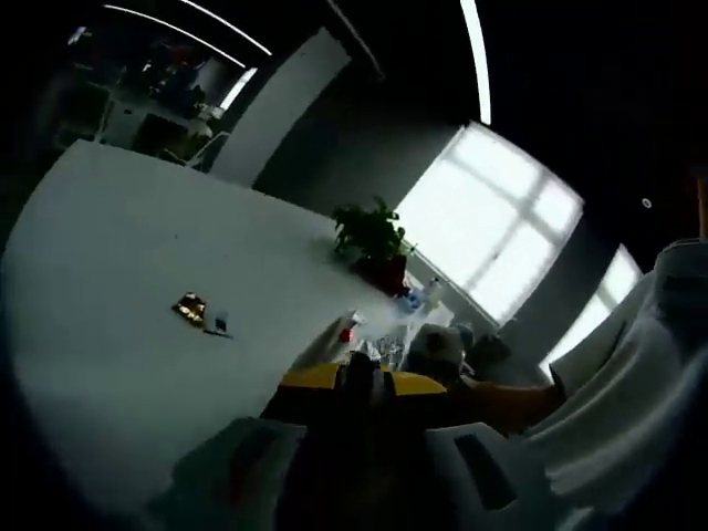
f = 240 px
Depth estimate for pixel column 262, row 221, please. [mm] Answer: The camera is 905 mm from pixel column 262, row 221.
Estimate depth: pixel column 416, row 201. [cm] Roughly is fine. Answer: It's 256 cm away.
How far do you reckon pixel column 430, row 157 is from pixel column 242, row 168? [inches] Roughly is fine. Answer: Straight line: 92 in.
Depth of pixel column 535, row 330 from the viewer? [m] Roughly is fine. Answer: It's 1.88 m away.
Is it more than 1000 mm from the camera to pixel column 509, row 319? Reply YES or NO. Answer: YES
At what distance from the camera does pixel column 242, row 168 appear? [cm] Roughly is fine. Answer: It's about 256 cm away.
